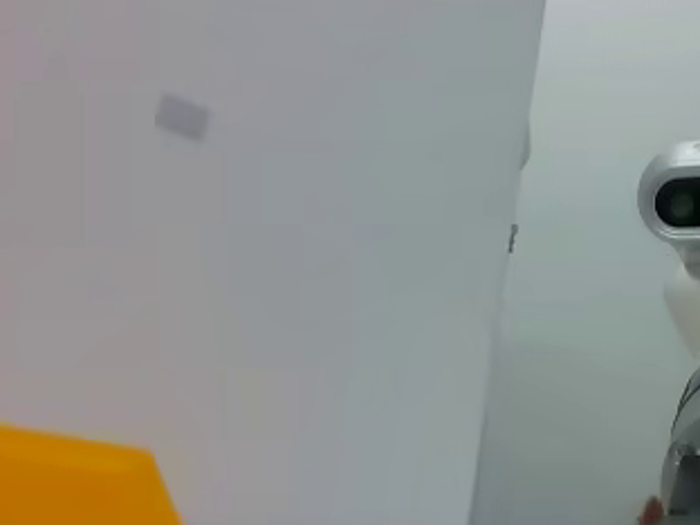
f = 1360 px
**Question:** Of the spot at pixel [492, 346] and the spot at pixel [606, 252], which has the smaller depth?
**Answer:** The spot at pixel [492, 346] is nearer the lens.

**Question:** Of the spot at pixel [685, 23] and the spot at pixel [142, 234], which has the smaller depth?
**Answer:** The spot at pixel [142, 234] is nearer the lens.

**Question:** Of the spot at pixel [39, 117] and the spot at pixel [660, 135], which has the smaller depth?
**Answer:** The spot at pixel [39, 117] is nearer the lens.

